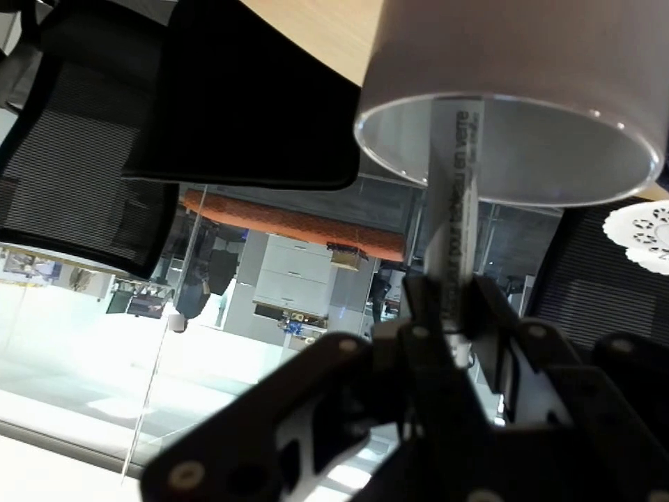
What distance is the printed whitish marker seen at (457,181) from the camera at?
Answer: 15.1 centimeters
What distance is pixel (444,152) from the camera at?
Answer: 15.0 centimeters
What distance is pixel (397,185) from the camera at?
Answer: 354.7 centimeters
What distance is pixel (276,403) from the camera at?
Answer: 10.0 centimeters
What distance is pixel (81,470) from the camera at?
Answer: 345.2 centimeters
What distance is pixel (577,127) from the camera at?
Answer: 17.1 centimeters
